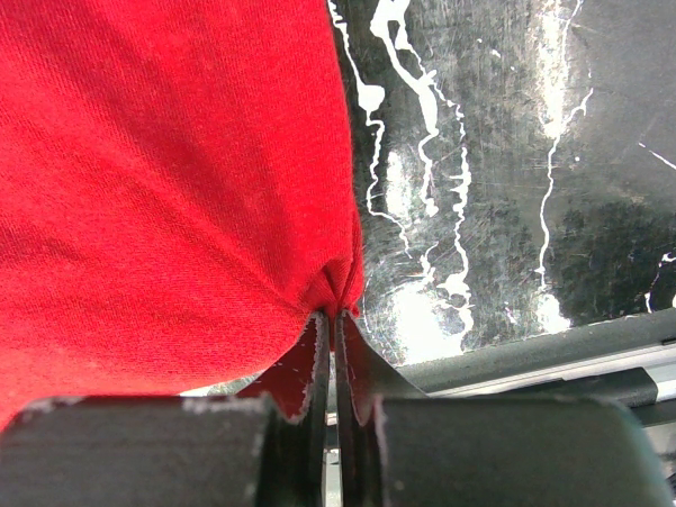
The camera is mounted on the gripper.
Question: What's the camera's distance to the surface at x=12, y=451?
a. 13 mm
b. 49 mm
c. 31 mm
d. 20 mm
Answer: c. 31 mm

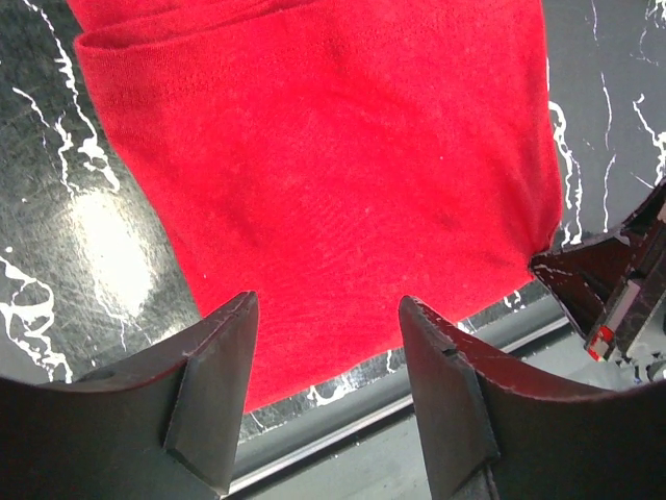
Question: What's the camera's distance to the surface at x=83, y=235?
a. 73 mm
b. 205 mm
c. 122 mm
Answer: b. 205 mm

